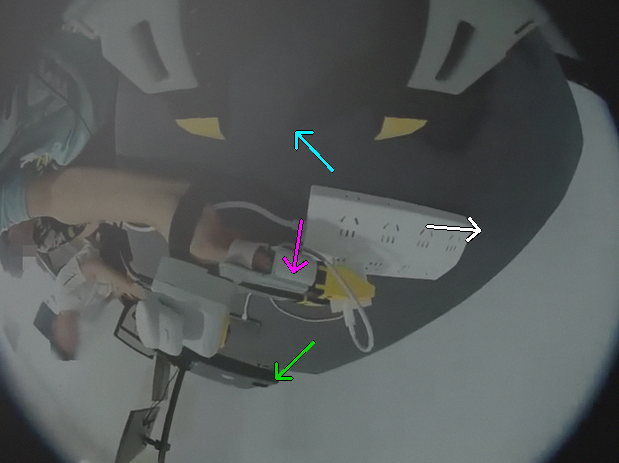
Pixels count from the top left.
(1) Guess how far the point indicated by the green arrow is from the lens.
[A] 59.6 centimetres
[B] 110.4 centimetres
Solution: B
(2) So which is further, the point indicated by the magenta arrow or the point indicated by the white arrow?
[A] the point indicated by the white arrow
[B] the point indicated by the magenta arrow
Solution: A
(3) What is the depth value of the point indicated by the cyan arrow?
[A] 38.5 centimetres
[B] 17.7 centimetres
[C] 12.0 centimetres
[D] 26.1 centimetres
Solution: B
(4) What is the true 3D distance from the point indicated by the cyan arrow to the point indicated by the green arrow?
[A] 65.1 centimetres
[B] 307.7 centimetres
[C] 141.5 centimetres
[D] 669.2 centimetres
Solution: C
